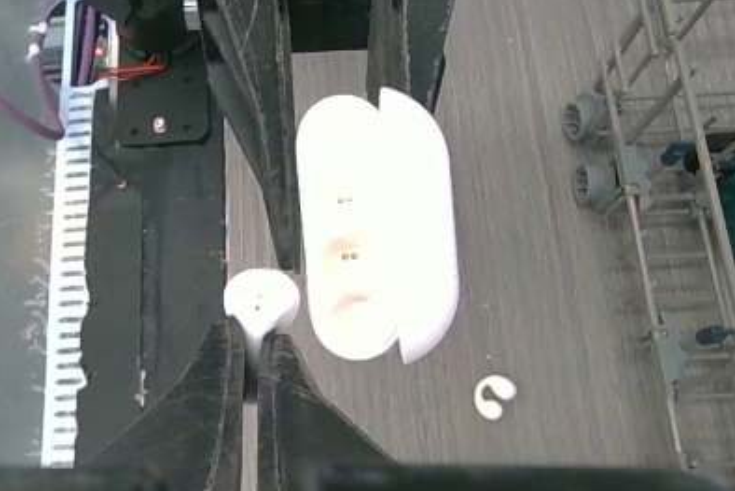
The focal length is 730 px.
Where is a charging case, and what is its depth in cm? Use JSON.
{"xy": [372, 165], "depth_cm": 17.7}
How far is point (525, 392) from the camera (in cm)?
46.7
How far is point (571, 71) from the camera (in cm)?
52.5
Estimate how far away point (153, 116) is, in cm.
54.2
